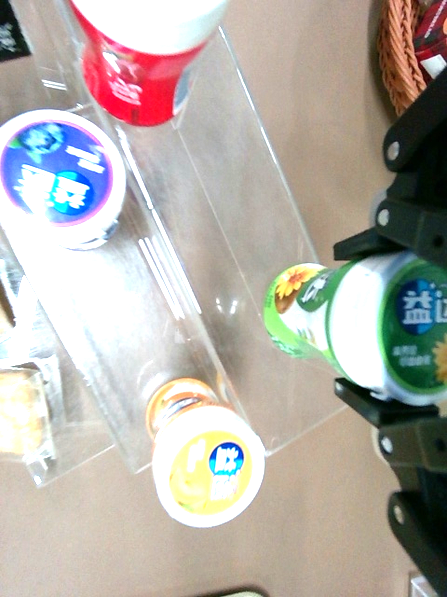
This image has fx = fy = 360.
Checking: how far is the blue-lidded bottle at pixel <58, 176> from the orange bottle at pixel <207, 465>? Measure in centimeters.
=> 14.7cm
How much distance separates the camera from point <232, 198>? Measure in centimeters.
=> 34.4cm
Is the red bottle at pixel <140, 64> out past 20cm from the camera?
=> no
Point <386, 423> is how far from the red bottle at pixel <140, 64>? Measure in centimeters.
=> 14.3cm
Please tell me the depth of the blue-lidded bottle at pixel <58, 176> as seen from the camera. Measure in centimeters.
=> 14.9cm
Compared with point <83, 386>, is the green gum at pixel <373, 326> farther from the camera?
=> no
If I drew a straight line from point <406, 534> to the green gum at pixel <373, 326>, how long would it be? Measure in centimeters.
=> 5.6cm
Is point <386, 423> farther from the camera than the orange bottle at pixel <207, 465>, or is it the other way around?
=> the orange bottle at pixel <207, 465>
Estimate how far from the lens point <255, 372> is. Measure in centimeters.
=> 35.8cm
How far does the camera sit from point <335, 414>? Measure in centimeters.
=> 38.5cm
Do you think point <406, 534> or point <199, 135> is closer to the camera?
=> point <406, 534>
